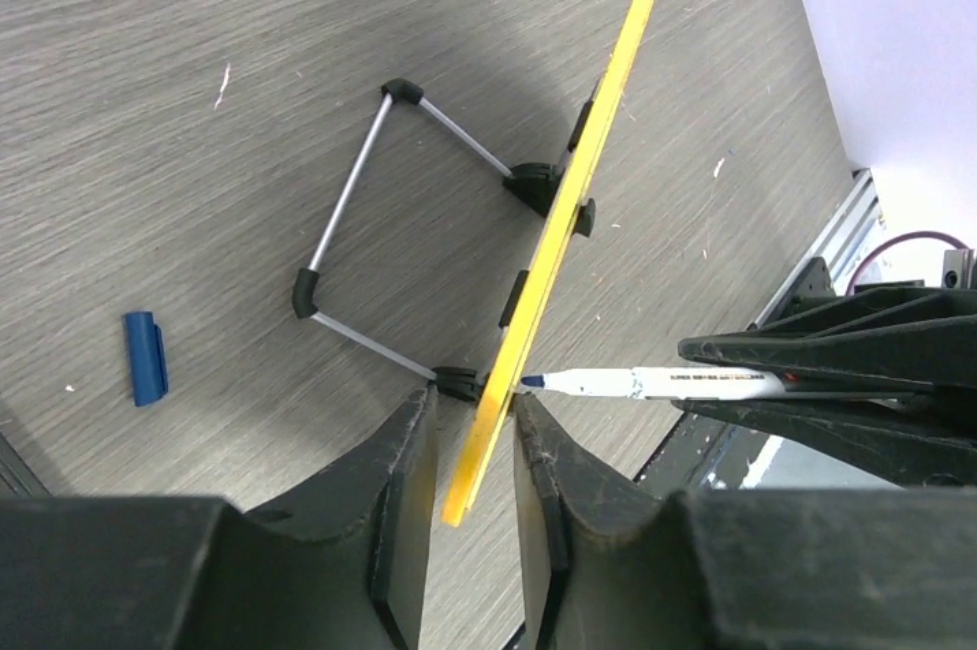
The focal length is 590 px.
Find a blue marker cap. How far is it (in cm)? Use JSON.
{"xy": [146, 344], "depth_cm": 26.2}
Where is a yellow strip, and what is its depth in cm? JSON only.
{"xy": [581, 171], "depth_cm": 17.8}
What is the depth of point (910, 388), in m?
0.172
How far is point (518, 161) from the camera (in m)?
0.408
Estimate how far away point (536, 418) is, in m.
0.119
